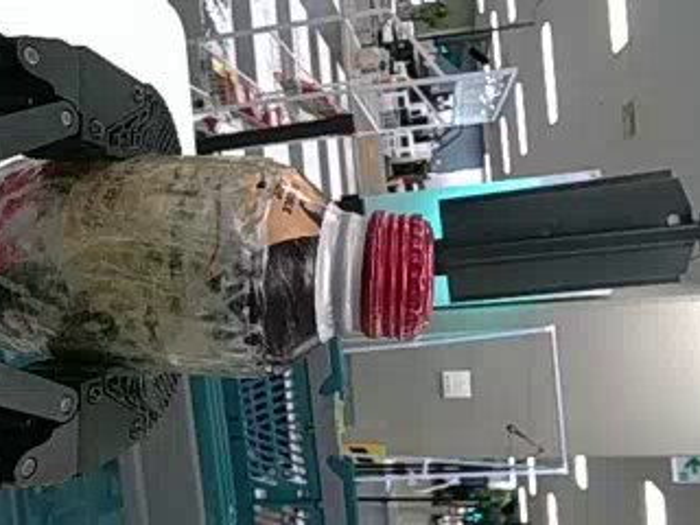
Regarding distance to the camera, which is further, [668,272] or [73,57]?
[668,272]

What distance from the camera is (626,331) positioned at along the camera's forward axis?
205.0cm

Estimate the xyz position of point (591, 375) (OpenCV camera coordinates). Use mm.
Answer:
(1076, 502, 2093)

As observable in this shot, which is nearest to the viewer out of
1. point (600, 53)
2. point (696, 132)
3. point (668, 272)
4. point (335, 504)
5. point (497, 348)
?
point (335, 504)

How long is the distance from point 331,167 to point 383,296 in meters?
5.38

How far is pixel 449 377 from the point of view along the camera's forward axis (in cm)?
222.7

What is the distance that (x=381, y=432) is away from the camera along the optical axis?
2.32 metres

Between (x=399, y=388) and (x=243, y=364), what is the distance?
2249 mm

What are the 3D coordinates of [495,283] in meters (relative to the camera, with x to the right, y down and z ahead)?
(0.463, 0.066, 1.506)

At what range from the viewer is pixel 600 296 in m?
2.14

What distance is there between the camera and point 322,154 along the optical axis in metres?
5.07

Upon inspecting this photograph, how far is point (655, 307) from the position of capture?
2022mm

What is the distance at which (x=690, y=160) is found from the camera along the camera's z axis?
2.86m

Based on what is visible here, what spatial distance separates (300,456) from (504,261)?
1.04 m

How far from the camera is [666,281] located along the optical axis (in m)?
1.45

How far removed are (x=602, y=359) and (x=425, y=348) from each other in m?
0.78

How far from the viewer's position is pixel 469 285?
1.52m

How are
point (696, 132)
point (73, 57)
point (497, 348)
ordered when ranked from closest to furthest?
point (73, 57) < point (497, 348) < point (696, 132)

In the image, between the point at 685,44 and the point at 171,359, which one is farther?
the point at 685,44

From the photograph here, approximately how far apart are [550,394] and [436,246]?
114.6 cm

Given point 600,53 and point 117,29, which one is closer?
point 117,29

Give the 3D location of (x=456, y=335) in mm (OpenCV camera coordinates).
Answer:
(455, 315, 2032)

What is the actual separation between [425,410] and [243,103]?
1.58m
